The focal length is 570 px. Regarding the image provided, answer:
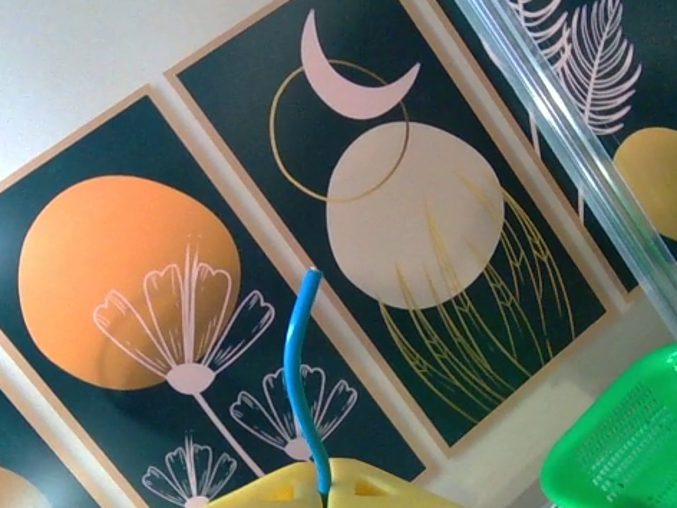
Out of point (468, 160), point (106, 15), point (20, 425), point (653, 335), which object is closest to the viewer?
point (20, 425)

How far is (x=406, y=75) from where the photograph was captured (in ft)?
2.568

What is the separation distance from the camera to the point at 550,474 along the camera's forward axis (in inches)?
24.53

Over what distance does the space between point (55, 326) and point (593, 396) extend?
73.6 centimetres

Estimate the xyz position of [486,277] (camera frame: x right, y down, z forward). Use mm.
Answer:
(206, 34, 800)

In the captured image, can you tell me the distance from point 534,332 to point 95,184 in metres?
0.619

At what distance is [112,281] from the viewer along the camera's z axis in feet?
2.208

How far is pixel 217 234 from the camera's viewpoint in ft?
2.325

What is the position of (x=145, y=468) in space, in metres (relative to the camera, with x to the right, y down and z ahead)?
(-0.238, 0.265, 0.673)

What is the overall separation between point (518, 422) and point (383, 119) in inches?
18.10

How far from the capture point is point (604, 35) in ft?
2.280

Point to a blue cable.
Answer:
(293,366)

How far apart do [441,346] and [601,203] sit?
0.312m

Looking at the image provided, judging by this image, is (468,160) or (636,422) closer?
(636,422)

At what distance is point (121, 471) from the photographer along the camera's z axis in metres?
0.666

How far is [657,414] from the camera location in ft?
2.237

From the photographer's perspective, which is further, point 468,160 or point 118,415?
point 468,160

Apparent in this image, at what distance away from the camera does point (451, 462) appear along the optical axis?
2.535ft
